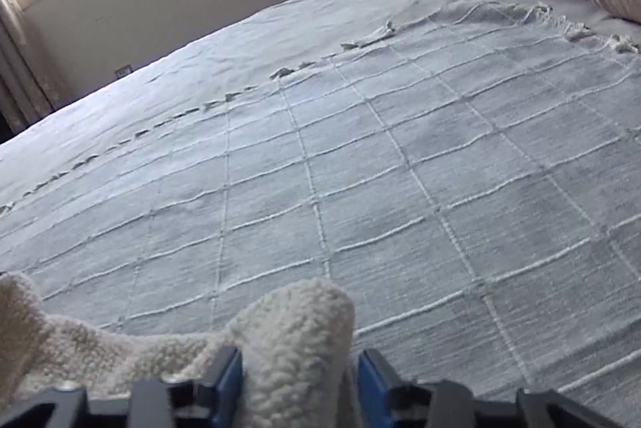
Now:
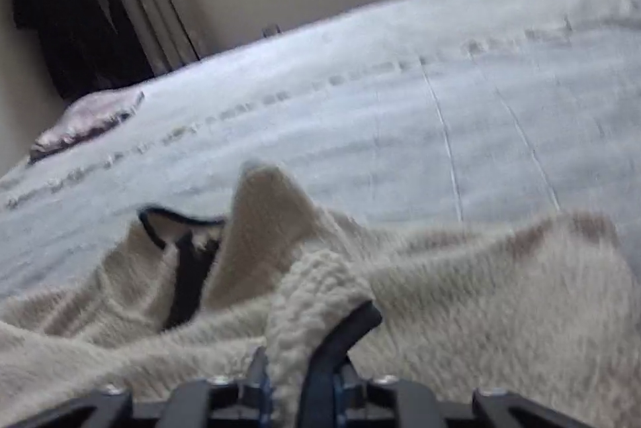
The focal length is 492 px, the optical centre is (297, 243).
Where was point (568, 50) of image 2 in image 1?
[386, 58]
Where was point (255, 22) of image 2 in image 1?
[106, 65]
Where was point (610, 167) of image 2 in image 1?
[407, 215]
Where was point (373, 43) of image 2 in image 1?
[191, 80]
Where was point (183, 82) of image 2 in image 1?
[21, 146]
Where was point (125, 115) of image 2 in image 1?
out of view
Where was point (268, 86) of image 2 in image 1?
[84, 146]
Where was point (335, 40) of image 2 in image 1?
[159, 81]
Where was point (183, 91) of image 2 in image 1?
[18, 158]
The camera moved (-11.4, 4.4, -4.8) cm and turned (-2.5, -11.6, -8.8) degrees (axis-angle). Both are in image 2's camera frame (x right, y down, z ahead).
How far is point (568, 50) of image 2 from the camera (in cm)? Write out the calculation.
In image 1: (386, 58)
Lens distortion: too large to triangulate
Estimated depth ≈ 53.2 cm
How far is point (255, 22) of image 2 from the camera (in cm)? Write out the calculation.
In image 1: (106, 65)
Lens distortion: too large to triangulate
Estimated depth ≈ 223.3 cm
